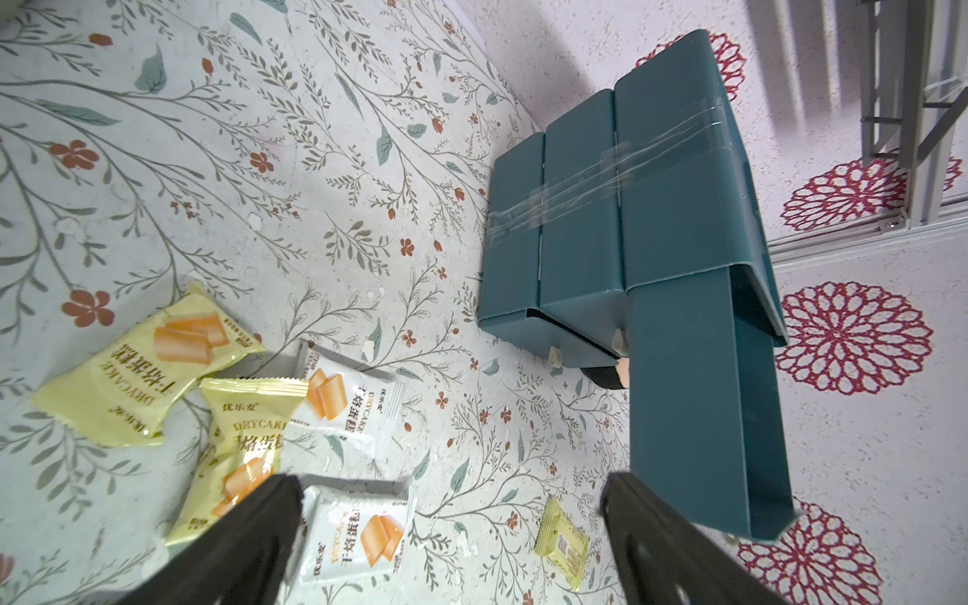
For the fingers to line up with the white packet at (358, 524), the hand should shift 6.6 cm left.
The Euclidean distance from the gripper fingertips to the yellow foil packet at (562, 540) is 34.3 cm.
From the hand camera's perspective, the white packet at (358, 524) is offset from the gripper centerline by 13.4 cm down.
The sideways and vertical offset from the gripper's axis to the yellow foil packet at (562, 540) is 10.9 cm right and 28.8 cm down.
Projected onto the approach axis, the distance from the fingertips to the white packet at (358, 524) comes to 7.3 cm.
